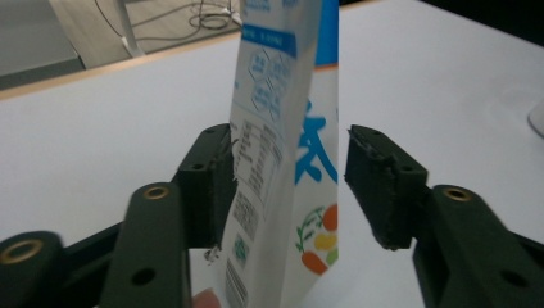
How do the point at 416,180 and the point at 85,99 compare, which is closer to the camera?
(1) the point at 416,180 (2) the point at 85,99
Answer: (1)
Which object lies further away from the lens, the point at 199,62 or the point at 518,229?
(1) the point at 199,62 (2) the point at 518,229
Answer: (1)
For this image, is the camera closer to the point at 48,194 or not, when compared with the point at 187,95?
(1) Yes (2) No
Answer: (1)
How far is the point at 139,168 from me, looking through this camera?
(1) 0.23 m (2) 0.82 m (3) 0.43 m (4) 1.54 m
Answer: (1)
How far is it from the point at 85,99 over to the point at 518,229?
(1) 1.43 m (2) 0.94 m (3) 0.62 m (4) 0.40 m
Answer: (4)
